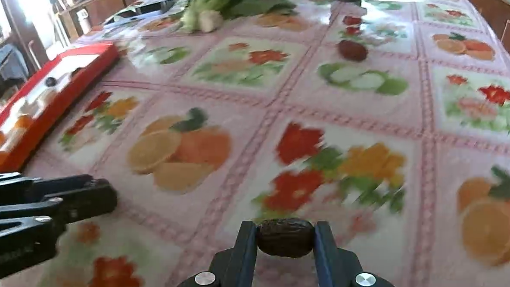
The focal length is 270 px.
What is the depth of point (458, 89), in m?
0.203
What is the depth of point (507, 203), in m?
0.125
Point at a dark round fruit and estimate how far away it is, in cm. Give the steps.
Position in the image: (289, 238)
Edge pixels: (285, 218), (285, 256)
Apparent size = 256 - 218 = 38 px
Real size ≈ 1.7 cm
Depth = focal length * real size / apparent size = 270 * 1.7 / 38 = 12.1 cm
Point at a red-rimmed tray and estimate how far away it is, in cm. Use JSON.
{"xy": [86, 59], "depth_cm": 33.0}
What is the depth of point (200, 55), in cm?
28.1
